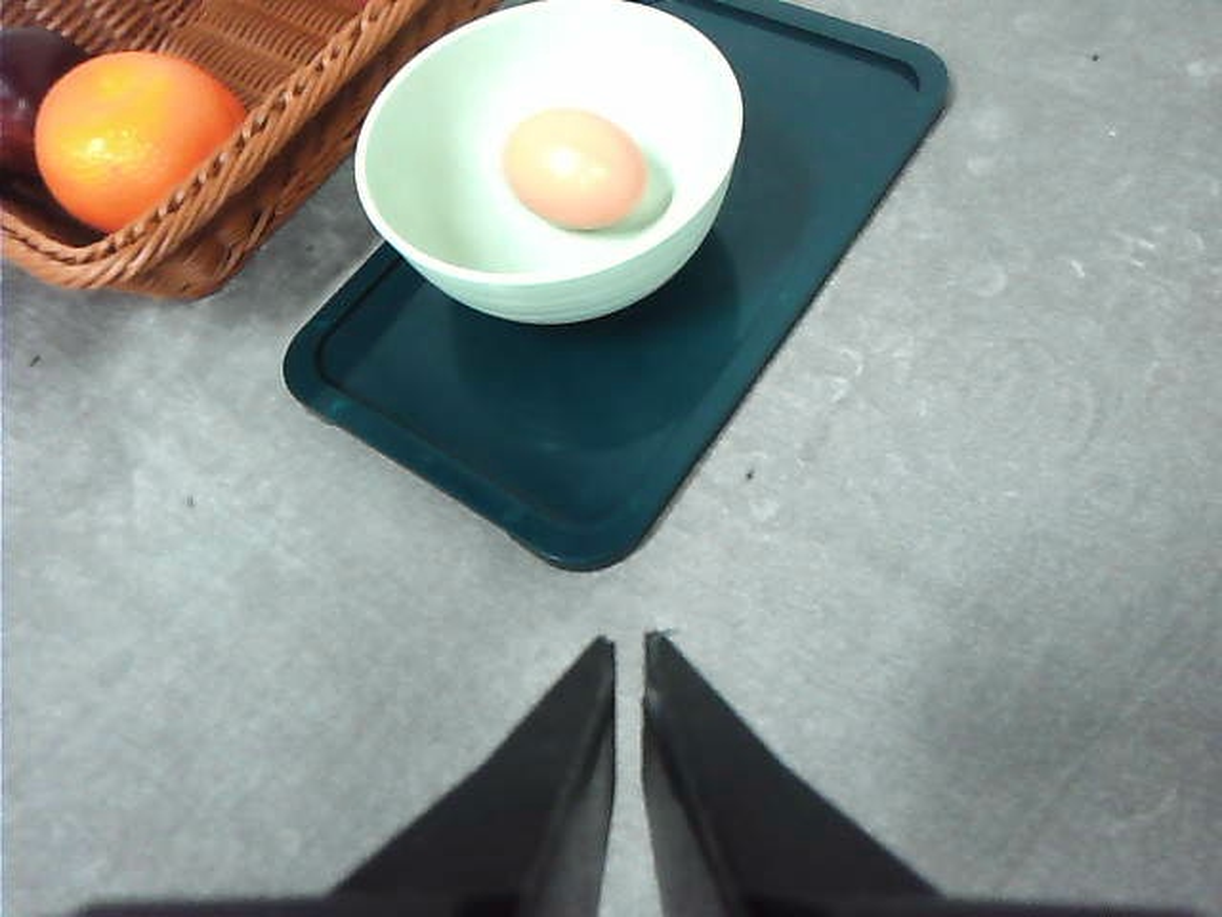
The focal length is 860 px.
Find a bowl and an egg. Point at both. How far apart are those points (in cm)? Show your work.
Bowl: at (617, 58), depth ≈ 33.6 cm
Egg: at (575, 167), depth ≈ 31.8 cm
Offset in the image plane ≈ 5.0 cm
Depth offset = 33.6 - 31.8 = 1.8 cm
Distance = sqrt(offset in the image plane^2 + depth offset^2) = sqrt(5.0^2 + 1.8^2) = 5.3 cm
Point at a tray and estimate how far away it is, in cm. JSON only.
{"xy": [566, 430], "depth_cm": 31.0}
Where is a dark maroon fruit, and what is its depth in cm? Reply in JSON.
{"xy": [35, 56], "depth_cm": 35.9}
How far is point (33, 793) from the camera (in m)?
0.28
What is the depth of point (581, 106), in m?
0.35
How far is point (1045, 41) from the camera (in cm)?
37.1
